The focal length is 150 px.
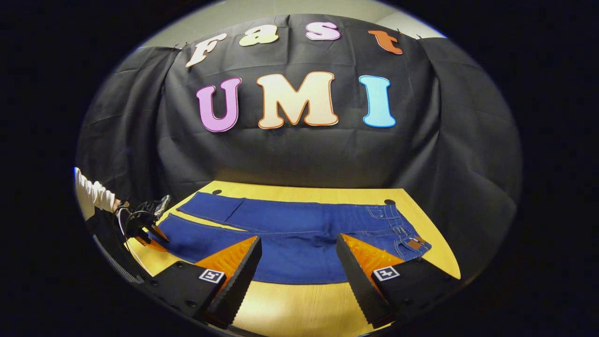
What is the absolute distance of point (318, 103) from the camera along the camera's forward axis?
56.9cm

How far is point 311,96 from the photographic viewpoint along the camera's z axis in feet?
1.837

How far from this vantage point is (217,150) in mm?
686

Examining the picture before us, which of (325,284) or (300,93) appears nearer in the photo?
(325,284)

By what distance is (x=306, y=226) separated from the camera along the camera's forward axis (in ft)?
1.499

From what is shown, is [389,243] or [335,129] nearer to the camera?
[389,243]

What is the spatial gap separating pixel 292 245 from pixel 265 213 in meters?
0.192

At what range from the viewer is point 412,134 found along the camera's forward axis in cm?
56.9

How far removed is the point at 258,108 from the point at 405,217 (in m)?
0.805

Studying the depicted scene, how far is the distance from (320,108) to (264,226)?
56.1 cm

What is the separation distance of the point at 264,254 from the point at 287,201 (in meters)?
0.294

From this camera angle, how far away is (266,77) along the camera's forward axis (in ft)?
1.765

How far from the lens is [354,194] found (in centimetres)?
66.1

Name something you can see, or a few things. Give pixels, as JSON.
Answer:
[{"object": "pale wall", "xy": [290, 11]}, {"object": "yellow wooden table", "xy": [299, 309]}]

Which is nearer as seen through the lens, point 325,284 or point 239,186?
point 325,284

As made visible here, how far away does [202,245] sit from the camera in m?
0.332

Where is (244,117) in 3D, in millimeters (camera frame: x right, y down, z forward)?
(-255, -289, 616)

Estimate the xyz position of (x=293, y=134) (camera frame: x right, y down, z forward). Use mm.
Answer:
(-30, -190, 634)
